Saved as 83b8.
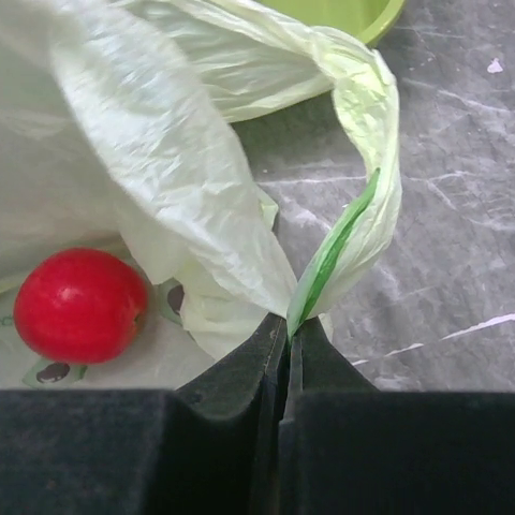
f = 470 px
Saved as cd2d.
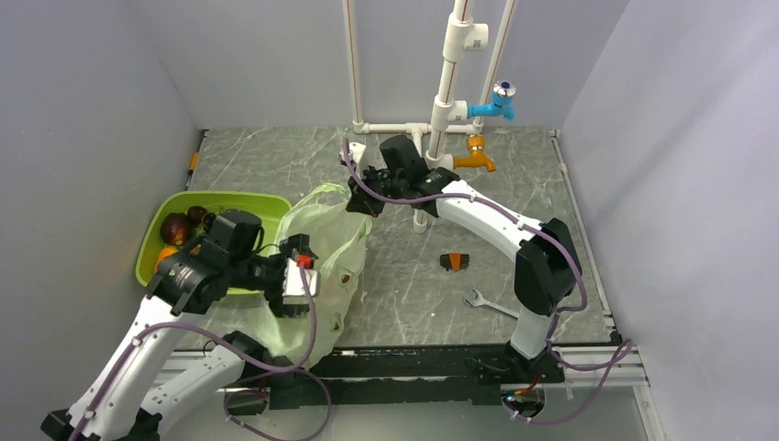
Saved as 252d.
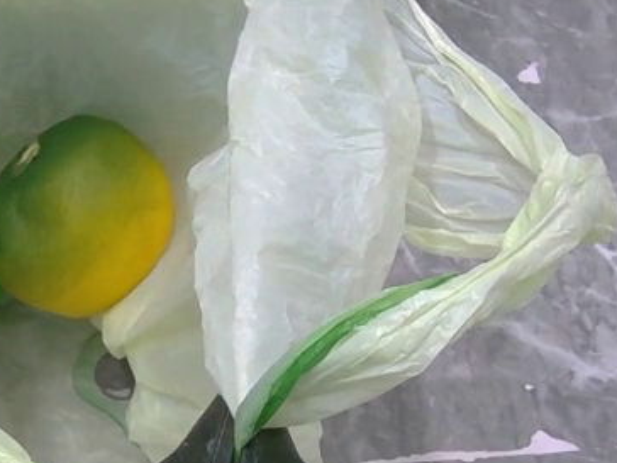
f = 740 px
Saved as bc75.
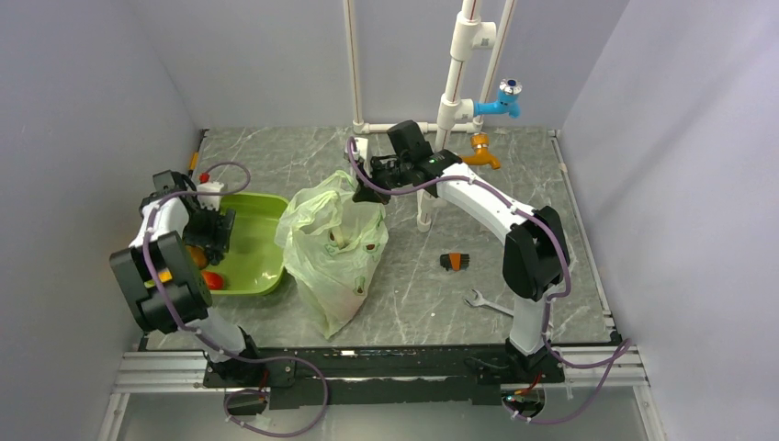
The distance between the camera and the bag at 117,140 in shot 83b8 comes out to 13.3 centimeters.
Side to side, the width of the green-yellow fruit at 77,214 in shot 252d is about 7.1 centimeters.
